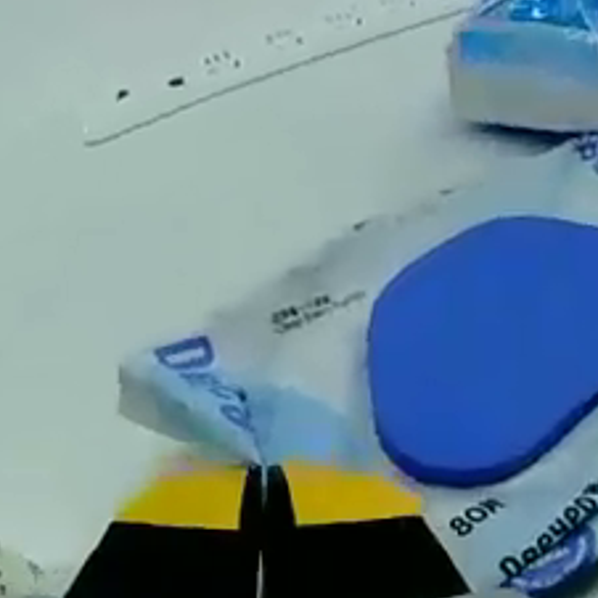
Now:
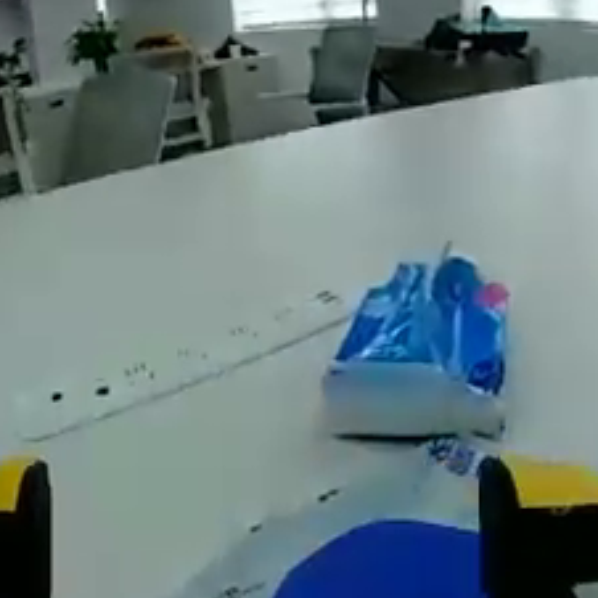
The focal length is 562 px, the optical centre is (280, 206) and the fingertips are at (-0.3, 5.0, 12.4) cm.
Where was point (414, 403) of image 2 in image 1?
[560, 89]
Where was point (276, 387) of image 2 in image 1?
[383, 75]
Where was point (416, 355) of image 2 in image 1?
[569, 20]
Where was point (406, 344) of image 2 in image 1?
[557, 7]
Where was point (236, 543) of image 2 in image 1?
[333, 242]
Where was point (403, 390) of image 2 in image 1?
[549, 70]
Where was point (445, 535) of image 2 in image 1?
out of view
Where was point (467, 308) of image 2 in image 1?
out of view
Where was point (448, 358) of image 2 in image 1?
out of view
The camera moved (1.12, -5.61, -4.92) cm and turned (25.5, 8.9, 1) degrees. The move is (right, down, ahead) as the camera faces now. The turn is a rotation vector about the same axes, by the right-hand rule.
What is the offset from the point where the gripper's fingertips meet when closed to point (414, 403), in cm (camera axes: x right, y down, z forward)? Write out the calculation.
Match in image 1: (560, 89)
Lens distortion: too large to triangulate
Depth by eye ~ 28.1 cm
Right of the camera ~ 7.1 cm
Down from the camera ~ 10.5 cm
Offset = (right, down, depth) - fingertips = (7.1, 10.5, 28.1) - (-0.3, 5.0, 12.4) = (7.4, 5.5, 15.7) cm
Would the fingertips close on that exact spot? no
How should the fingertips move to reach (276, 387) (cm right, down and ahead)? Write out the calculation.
Match in image 1: (383, 75)
Lens distortion: too large to triangulate
Depth by eye ~ 35.9 cm
Right of the camera ~ -0.3 cm
Down from the camera ~ 12.0 cm
Offset = (right, down, depth) - fingertips = (-0.3, 12.0, 35.9) - (-0.3, 5.0, 12.4) = (0.0, 7.0, 23.5) cm
Would the fingertips close on that exact spot? no
